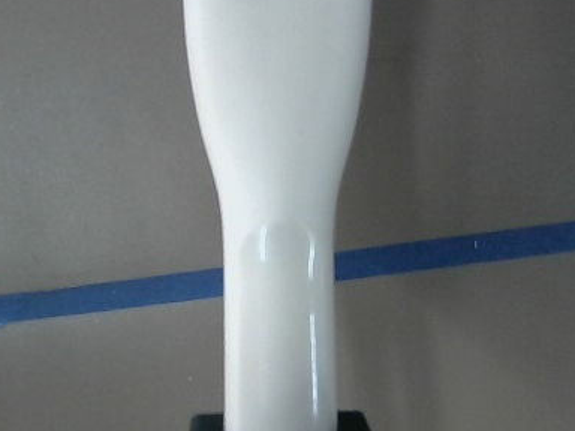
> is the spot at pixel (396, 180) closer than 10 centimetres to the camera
nope
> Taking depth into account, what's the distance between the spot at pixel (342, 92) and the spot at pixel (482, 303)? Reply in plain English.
I'd say 11.2 centimetres.
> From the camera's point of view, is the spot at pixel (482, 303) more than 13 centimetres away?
yep
